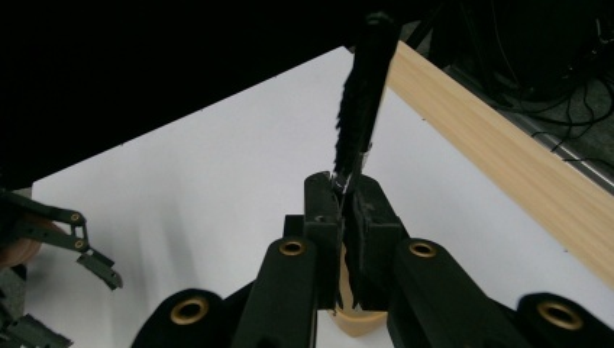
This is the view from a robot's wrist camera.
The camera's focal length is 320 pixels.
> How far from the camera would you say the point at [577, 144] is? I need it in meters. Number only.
1.083
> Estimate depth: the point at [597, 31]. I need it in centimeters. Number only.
100.4
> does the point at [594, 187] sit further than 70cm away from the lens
no
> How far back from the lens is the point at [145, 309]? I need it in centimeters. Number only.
32.0
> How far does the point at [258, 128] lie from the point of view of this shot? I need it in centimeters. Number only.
43.9
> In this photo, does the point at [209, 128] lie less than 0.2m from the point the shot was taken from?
no
